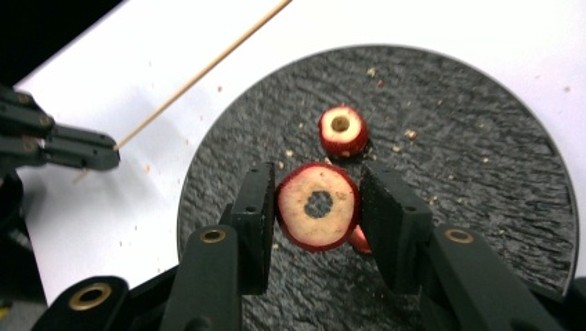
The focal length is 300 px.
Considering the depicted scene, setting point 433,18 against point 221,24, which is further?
point 221,24

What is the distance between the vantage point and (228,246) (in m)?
0.064

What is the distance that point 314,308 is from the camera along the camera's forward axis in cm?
15.3

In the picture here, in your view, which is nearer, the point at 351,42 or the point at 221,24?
the point at 351,42

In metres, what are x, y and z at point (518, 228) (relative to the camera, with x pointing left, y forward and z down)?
(-0.105, 0.137, 0.029)

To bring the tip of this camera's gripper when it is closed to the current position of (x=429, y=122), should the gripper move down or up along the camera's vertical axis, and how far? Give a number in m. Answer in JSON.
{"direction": "up", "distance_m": 0.032}

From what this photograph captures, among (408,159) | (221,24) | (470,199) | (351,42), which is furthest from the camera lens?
(221,24)

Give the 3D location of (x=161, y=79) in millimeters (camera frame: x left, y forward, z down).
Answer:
(132, 300, -86)

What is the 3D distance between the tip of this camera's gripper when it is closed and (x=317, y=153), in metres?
0.085

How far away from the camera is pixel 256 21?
0.968 ft

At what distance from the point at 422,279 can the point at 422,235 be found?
1.0 centimetres

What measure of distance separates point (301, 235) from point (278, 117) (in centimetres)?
14.1

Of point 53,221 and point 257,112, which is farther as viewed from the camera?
point 53,221

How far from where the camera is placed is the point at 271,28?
0.282 m

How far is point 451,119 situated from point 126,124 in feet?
0.899

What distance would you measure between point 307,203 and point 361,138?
10.0 centimetres

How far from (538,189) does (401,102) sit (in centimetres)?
8.5

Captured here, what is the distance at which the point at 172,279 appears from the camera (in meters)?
0.064

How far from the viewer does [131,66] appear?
32.7cm

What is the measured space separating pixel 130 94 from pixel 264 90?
168 mm

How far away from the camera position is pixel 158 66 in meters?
0.312

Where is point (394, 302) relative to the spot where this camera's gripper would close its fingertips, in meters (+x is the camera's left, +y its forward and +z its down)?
(-0.040, 0.031, 0.060)

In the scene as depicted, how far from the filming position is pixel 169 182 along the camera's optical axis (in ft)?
0.775

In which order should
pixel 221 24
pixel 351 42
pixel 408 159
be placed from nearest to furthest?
pixel 408 159
pixel 351 42
pixel 221 24

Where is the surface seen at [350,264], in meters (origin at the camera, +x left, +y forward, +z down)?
(-0.031, 0.160, 0.053)

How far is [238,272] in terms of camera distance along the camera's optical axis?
2.24 inches

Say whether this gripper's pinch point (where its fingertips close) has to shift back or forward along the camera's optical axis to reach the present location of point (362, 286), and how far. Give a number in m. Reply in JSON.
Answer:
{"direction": "forward", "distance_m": 0.040}
